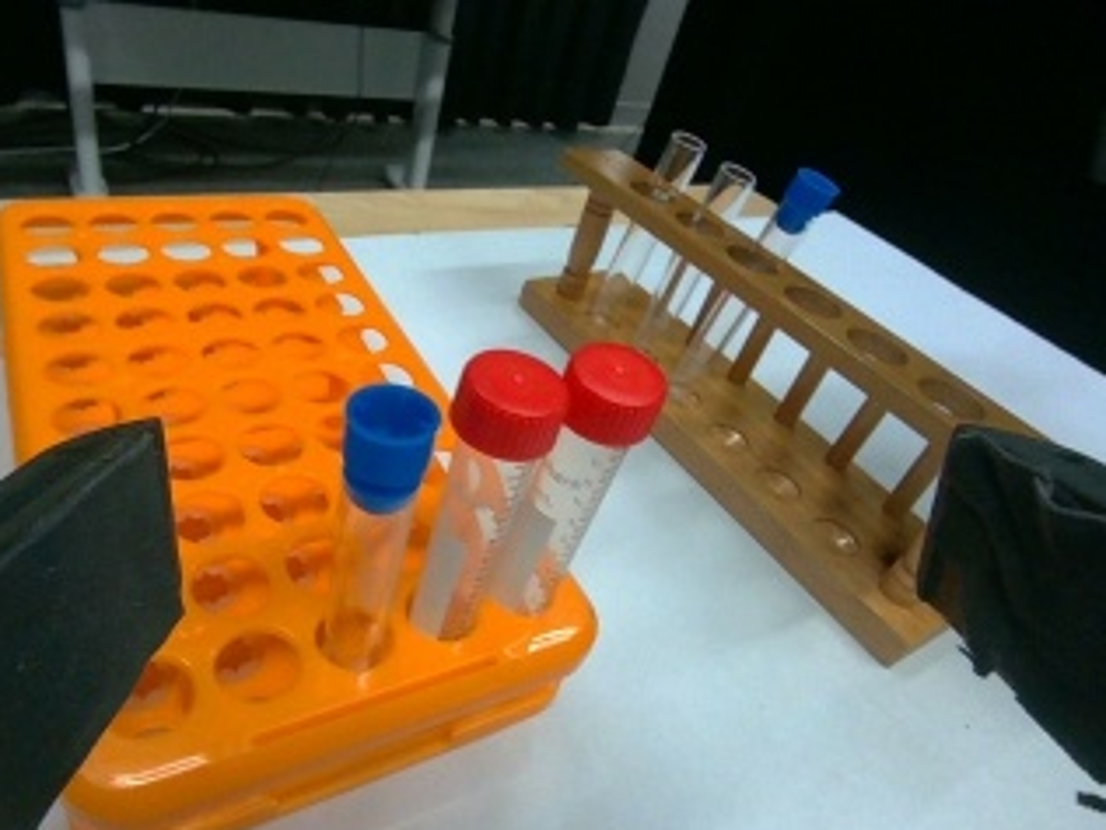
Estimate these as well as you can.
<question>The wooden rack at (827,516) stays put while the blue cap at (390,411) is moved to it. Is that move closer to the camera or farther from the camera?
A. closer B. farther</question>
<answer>B</answer>
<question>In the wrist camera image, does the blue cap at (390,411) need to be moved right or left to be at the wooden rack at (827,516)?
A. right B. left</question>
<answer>A</answer>
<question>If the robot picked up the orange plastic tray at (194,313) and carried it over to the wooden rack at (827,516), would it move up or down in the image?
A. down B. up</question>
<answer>A</answer>
